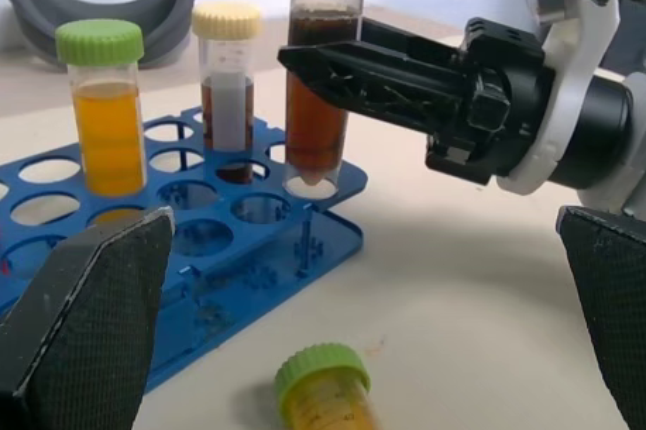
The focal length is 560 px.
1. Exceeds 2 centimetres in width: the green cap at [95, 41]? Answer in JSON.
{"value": true}
